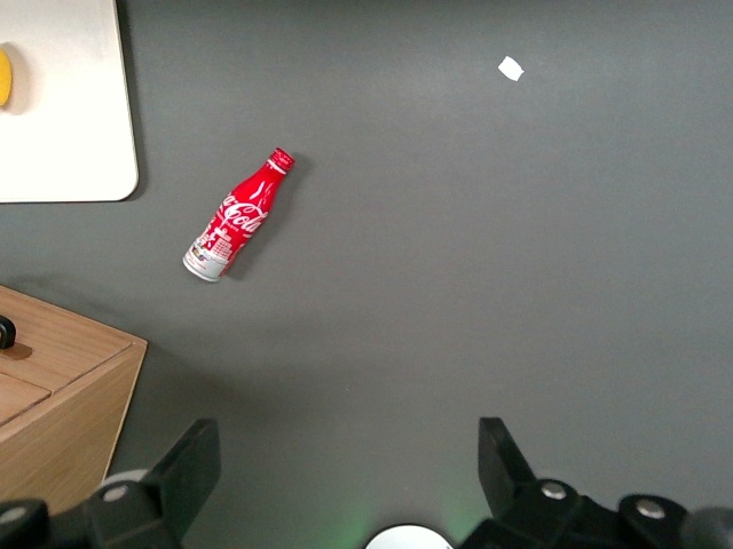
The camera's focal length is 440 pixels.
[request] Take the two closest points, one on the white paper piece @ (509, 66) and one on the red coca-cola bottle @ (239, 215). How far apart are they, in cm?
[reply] about 28 centimetres
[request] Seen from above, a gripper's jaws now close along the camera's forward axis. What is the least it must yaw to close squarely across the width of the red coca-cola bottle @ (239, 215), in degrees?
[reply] about 51 degrees
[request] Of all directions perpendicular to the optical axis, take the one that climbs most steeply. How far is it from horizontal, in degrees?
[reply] about 11 degrees
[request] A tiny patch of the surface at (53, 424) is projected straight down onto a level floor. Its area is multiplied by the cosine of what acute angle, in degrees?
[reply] about 88 degrees
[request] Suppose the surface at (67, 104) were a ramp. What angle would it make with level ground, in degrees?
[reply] about 1 degree
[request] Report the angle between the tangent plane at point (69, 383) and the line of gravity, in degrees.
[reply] about 4 degrees
